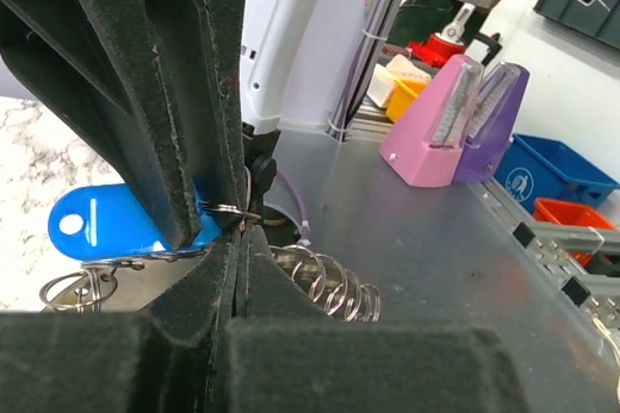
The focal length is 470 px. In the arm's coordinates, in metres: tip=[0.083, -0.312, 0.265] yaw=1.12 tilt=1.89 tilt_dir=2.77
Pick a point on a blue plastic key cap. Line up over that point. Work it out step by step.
Blue plastic key cap: pixel (93, 224)
Spot straight below the gripper: below the image
Gap right in the image ≈ -0.045 m
Gap up in the image ≈ -0.011 m, after correcting for the viewing angle (in raw pixels, the point is above the landing spot)
Image right, in the arm's axes = (cos(yaw), sin(yaw)) = (cos(1.12), sin(1.12)) = (0.436, 0.900)
Image up, in the arm's axes = (-sin(yaw), cos(yaw)) = (-0.900, 0.436)
Move = gap right × image right + gap up × image up = -0.045 × (0.436, 0.900) + (-0.011) × (-0.900, 0.436) = (-0.010, -0.045) m
New position = tip + move = (0.083, -0.312) + (-0.010, -0.045) = (0.073, -0.357) m
Distance to move = √((-0.010)² + (-0.045)²) = 0.046 m
Lined up to begin with (within 0.02 m)? 0.046 ≥ 0.02, so no
